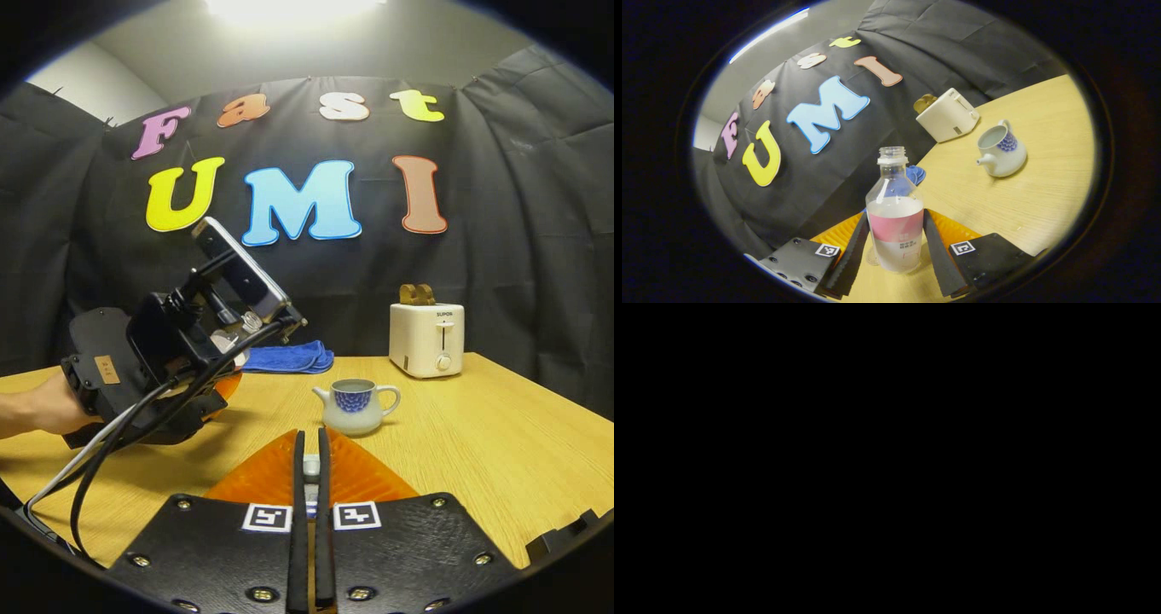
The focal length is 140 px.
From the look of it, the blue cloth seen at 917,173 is 46.7 cm from the camera.
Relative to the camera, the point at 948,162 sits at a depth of 40.3 cm.
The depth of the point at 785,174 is 50.0 cm.
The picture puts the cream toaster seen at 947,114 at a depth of 40.7 cm.
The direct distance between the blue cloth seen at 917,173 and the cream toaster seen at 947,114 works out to 25.2 cm.
